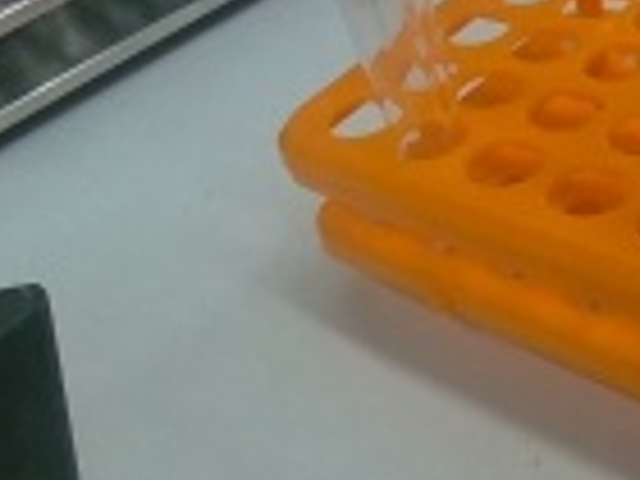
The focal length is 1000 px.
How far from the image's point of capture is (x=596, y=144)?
0.693 ft

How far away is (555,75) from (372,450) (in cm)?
9.9

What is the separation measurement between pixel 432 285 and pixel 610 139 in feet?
0.175

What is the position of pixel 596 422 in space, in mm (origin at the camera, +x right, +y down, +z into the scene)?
(62, 41, 214)

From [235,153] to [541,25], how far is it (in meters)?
0.125

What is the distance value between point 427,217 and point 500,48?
0.061 metres

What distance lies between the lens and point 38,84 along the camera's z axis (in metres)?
0.391

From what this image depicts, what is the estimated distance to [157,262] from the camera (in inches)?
12.17

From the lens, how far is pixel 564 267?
192mm

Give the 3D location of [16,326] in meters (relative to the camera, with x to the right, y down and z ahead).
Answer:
(-0.024, 0.007, 0.083)

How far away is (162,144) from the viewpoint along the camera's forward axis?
363mm

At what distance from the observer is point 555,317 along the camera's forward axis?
21.0 centimetres

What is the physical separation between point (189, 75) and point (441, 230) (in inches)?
8.02

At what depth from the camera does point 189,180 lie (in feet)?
1.117

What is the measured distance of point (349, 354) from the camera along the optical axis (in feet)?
0.837

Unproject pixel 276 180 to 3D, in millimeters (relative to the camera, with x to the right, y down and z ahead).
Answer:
(-12, -18, 327)

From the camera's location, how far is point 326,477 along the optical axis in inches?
8.89

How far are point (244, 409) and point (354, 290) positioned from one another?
0.151ft
